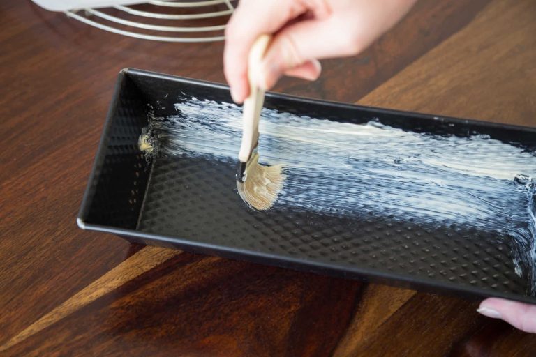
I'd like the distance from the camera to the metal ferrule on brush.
22 in
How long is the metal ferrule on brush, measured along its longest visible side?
1 in
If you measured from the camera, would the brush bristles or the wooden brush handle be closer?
the wooden brush handle
